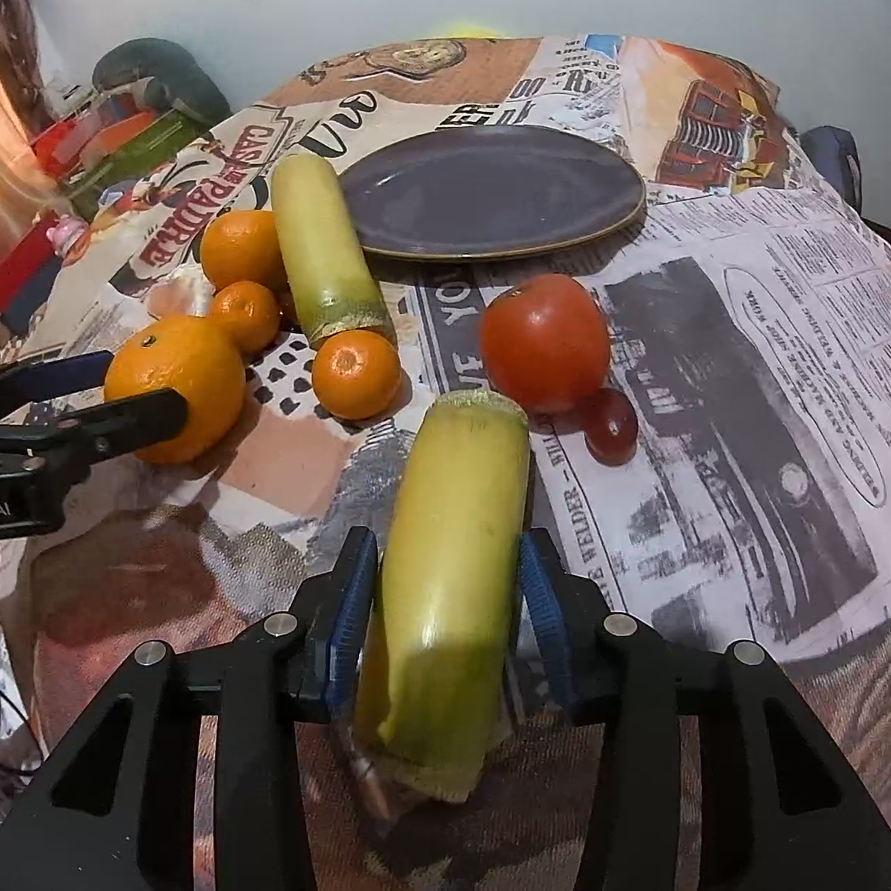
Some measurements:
Between the dark grey plate at column 454, row 193 and the printed newspaper-style cloth at column 792, row 504, the one that comes first in depth is the printed newspaper-style cloth.
Side to side, the width of the tomato at column 545, row 348 is about 4.5 centimetres.
